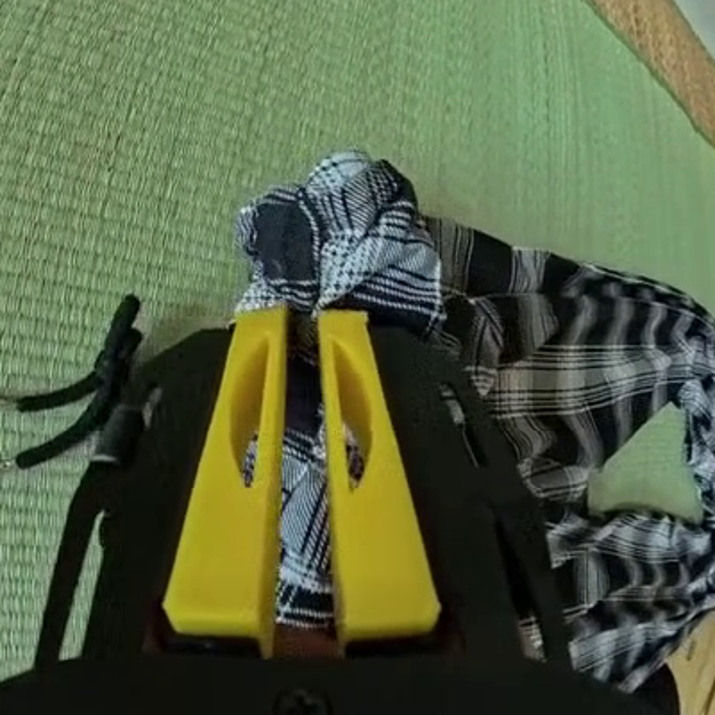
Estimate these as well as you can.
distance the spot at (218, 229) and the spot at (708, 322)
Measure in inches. 21.2 in
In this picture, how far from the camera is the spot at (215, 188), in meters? 0.203 m
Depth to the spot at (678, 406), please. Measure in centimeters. 48.3 cm
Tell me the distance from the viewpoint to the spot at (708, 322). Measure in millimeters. 492 mm
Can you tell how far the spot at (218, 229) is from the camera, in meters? 0.204 m
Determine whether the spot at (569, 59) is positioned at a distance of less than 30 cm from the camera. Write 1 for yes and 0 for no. 0
